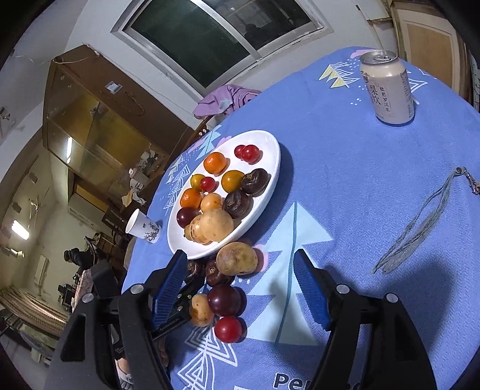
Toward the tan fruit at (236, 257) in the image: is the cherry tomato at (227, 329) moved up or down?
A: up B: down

A

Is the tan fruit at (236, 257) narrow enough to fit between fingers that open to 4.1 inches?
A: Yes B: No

A

